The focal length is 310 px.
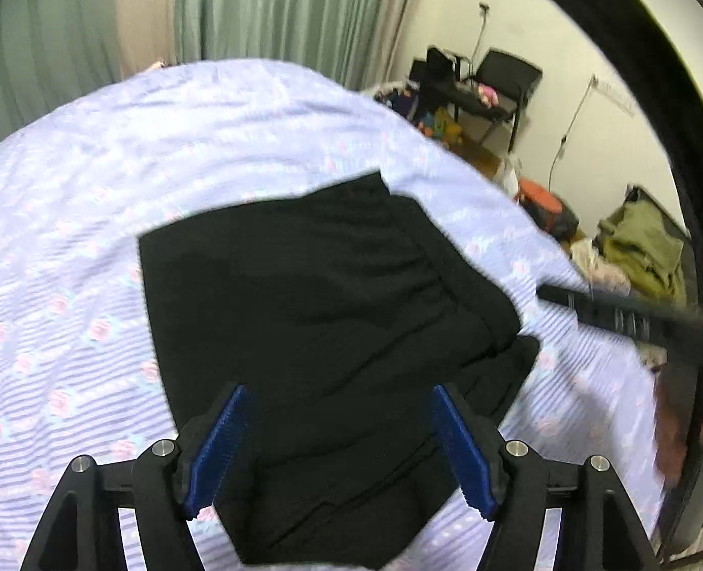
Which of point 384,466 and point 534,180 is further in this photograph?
point 534,180

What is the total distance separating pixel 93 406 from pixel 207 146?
13.39 inches

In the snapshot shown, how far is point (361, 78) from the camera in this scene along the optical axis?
6.673 feet

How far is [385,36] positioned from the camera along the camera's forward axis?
179.0 cm

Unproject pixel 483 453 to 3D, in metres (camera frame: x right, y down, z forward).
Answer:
(0.035, 0.043, 0.067)

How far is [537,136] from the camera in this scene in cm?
155.2

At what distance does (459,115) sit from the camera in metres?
2.00

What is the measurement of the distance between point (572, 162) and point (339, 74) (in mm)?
1665

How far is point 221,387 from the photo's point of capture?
0.16 meters

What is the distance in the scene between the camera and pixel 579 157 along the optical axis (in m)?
1.37

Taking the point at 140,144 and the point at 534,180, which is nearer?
the point at 140,144

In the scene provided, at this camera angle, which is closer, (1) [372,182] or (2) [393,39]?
(1) [372,182]

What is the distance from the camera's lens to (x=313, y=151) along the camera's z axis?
1.284ft

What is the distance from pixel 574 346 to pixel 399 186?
280 millimetres

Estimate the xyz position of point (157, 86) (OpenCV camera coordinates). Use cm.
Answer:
(-49.0, -52.8, 57.4)

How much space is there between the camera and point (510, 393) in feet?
0.66

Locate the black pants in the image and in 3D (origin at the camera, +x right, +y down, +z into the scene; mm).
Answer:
[323, 326], at (-18, 27, 206)

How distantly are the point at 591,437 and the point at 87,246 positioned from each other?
19.72 inches
